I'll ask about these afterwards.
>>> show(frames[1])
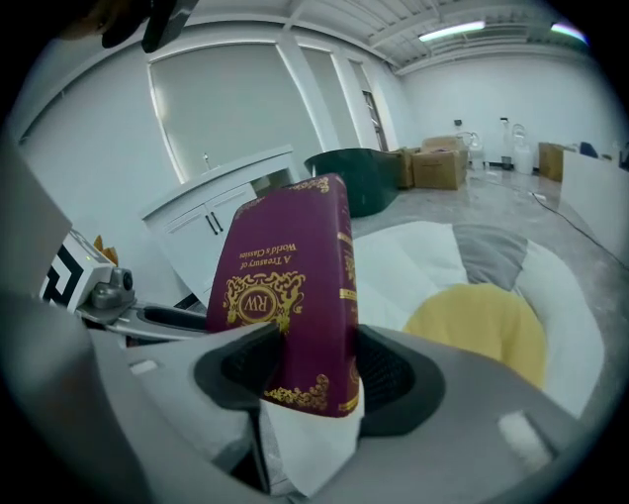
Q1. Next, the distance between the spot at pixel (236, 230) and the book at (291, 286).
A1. 8.5 centimeters

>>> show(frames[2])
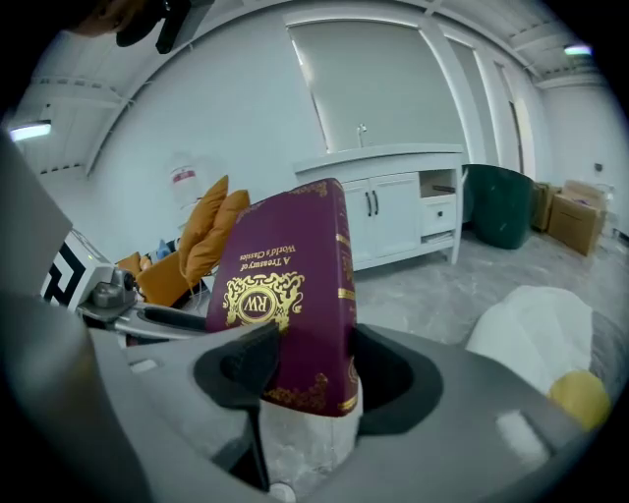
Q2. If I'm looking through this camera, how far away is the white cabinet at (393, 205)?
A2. 70.1 centimeters

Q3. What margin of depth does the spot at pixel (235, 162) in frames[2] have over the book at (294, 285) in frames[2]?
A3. 91.0 centimeters

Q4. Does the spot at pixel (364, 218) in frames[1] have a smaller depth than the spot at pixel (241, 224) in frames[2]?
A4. no

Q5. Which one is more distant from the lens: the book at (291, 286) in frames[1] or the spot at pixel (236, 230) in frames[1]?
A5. the spot at pixel (236, 230) in frames[1]

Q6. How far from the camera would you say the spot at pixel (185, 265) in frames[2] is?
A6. 69.0 centimeters

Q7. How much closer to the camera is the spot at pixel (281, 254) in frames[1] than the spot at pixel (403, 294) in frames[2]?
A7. 65.1 centimeters

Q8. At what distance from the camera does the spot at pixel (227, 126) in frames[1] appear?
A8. 104.6 centimeters

